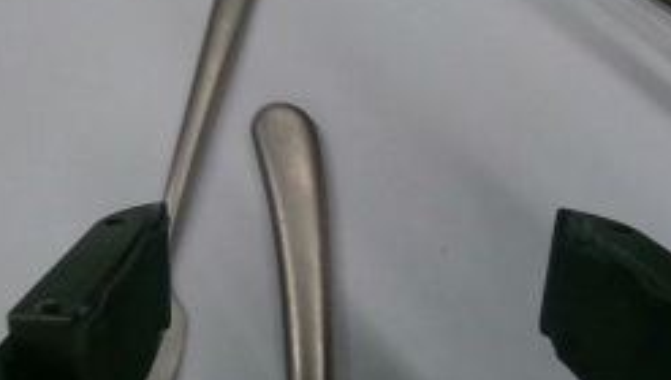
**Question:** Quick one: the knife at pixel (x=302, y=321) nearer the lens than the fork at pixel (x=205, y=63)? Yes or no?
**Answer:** Yes

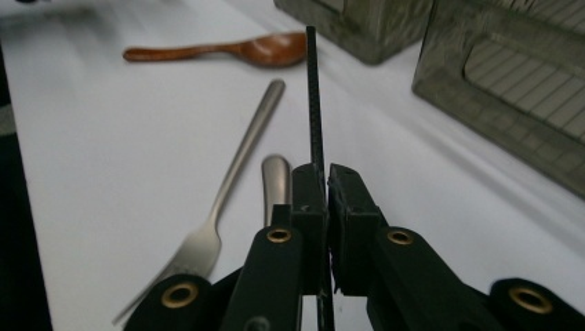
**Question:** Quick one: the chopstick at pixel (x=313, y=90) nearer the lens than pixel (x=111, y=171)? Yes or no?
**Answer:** Yes

